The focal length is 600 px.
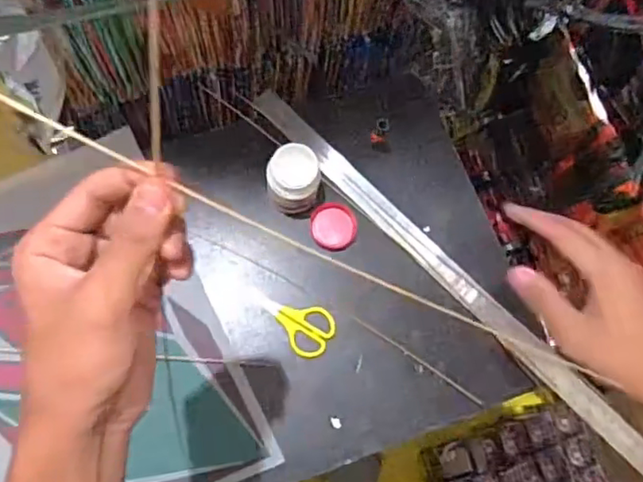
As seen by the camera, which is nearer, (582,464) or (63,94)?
(63,94)

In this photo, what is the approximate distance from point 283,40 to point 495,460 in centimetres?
92.3

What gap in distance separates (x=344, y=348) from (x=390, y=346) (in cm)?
5.0

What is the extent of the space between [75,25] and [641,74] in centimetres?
60.4

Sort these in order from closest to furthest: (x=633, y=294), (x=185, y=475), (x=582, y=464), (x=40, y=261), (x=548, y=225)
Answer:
(x=40, y=261) < (x=633, y=294) < (x=548, y=225) < (x=185, y=475) < (x=582, y=464)

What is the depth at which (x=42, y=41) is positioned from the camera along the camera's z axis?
610 mm

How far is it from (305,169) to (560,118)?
391 mm

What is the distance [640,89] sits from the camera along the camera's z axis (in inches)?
25.09

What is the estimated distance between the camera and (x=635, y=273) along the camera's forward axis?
43.6 centimetres

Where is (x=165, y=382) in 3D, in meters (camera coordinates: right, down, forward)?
(-0.162, 0.145, 0.631)

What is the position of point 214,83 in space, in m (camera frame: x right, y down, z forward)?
(-0.148, -0.216, 0.795)

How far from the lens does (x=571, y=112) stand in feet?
2.578

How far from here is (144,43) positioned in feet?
2.223

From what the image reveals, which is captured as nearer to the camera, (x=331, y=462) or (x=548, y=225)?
(x=548, y=225)

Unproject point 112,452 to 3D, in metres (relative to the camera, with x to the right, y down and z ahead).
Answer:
(-0.103, 0.103, 0.301)

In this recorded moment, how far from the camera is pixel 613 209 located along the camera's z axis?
762 mm

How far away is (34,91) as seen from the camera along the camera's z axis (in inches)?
26.22

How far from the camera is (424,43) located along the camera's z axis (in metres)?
0.845

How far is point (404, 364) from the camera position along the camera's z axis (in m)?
0.664

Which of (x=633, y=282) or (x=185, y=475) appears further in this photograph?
(x=185, y=475)

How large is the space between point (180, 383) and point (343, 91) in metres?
0.492

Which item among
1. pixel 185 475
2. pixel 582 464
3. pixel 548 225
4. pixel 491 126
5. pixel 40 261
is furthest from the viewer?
pixel 582 464

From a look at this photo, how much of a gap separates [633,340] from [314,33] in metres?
0.528
